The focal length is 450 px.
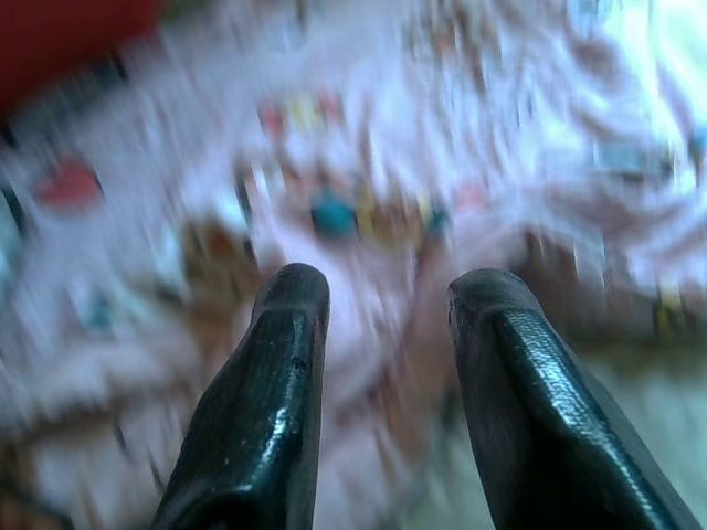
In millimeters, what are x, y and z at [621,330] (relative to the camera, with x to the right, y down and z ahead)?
(236, 55, 391)

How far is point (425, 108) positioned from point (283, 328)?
0.622m

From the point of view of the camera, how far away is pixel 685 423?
35.5 cm

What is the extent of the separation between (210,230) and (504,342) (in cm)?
33.6

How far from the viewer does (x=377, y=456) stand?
0.326 meters

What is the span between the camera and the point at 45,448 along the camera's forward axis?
31.2cm

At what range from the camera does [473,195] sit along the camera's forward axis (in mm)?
468

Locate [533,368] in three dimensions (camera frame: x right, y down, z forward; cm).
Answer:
(2.4, 1.4, 6.1)

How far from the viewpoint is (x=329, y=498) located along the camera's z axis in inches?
12.10

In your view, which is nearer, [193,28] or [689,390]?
[689,390]

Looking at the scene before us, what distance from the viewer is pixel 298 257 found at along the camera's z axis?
353mm

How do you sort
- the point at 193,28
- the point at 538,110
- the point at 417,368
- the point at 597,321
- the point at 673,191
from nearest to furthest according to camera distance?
the point at 417,368 < the point at 597,321 < the point at 673,191 < the point at 538,110 < the point at 193,28

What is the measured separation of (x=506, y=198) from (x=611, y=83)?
1.239 ft

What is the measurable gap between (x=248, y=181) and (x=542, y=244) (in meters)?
0.332

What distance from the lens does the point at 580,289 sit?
37.0 cm

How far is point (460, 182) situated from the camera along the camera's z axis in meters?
0.520

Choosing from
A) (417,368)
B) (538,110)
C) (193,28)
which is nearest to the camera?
(417,368)

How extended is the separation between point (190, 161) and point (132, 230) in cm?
11.5

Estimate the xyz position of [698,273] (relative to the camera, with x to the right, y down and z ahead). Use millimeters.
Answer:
(312, 4, 398)

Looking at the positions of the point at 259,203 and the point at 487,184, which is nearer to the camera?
the point at 259,203

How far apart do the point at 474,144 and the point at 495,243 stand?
0.946ft

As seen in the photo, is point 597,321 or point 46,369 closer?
point 46,369

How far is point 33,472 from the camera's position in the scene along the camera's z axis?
30.6 centimetres
